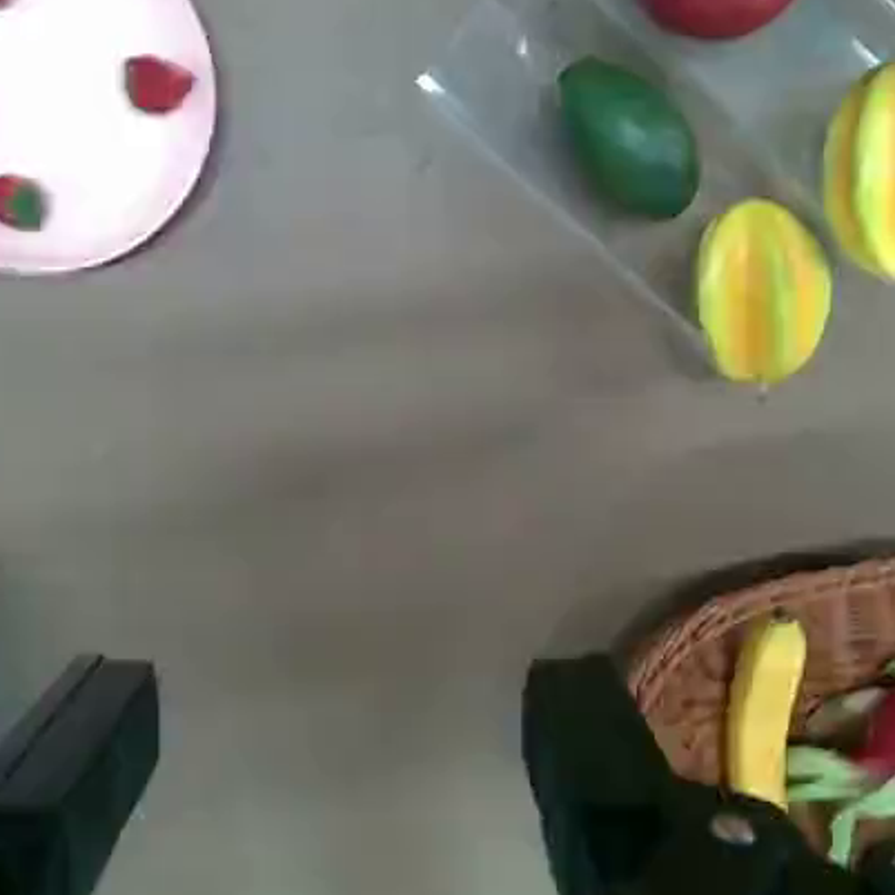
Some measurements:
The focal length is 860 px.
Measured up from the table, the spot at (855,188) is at 5.3 in.
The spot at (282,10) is 0.0 in above the table.
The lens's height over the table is 21.0 in.
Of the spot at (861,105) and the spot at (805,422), the spot at (861,105) is higher.
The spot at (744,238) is 3.1 in above the table.
